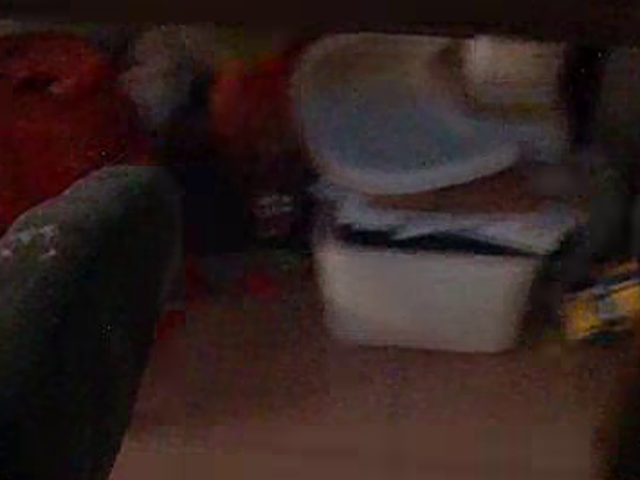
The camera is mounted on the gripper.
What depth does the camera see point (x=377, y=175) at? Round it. Approx. 97 centimeters.
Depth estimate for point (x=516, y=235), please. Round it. Approx. 95 centimeters.
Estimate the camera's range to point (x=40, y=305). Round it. Approx. 7 centimeters.
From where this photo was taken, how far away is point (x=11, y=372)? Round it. Approx. 6 centimeters.
